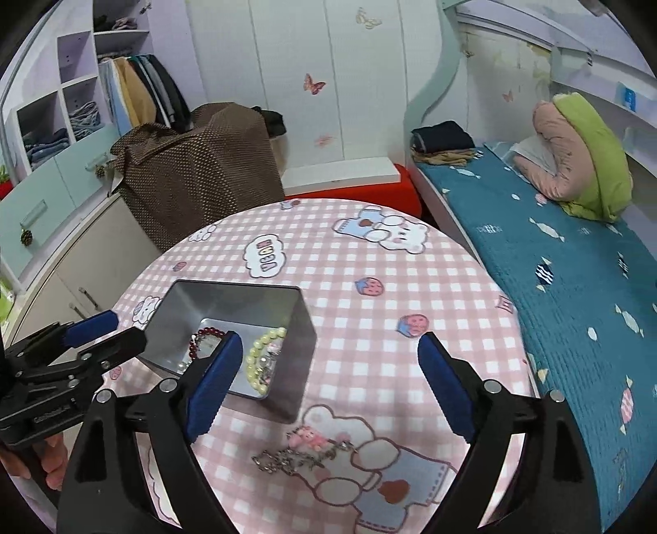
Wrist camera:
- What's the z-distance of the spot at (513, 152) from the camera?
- 101.3 centimetres
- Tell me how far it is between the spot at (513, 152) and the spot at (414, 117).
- 60.4 centimetres
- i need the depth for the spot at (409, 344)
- 21.5 centimetres
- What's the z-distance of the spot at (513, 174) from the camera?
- 100.9 centimetres
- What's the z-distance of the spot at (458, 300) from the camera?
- 23.9 centimetres
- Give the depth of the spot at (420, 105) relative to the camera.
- 114.7 centimetres
